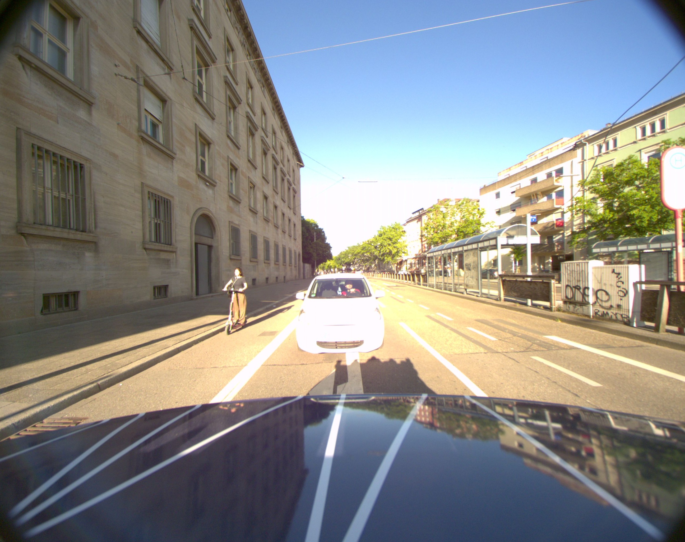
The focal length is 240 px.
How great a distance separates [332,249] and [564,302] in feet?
184

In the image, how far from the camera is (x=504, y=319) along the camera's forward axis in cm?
746

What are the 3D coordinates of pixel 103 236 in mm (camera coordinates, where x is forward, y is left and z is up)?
(7465, 7447, 1156)

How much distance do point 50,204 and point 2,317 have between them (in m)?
3.03

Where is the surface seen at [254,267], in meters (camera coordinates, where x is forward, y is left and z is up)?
(19.58, 7.29, 0.52)

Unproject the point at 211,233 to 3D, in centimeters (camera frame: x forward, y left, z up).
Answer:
(1389, 762, 231)

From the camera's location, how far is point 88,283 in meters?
6.99

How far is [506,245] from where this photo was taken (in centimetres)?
940

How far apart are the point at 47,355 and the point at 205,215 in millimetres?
9642

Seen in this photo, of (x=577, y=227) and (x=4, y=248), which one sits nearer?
(x=4, y=248)

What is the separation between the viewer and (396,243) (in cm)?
6516

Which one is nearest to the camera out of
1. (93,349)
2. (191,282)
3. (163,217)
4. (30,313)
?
(93,349)

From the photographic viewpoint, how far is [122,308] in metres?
8.03

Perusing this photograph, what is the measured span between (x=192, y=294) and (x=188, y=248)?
2211mm

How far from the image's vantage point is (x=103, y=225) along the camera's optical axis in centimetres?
747

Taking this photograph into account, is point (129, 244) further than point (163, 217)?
No

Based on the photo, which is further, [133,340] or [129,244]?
[129,244]

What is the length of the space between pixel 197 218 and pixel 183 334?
7904 mm

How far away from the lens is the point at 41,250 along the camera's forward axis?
5904mm

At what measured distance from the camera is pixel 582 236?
23.2m

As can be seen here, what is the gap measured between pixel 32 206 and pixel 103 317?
3.33 m

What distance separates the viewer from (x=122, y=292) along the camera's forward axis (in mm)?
8029

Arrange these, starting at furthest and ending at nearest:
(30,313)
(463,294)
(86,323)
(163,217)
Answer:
(463,294) → (163,217) → (86,323) → (30,313)
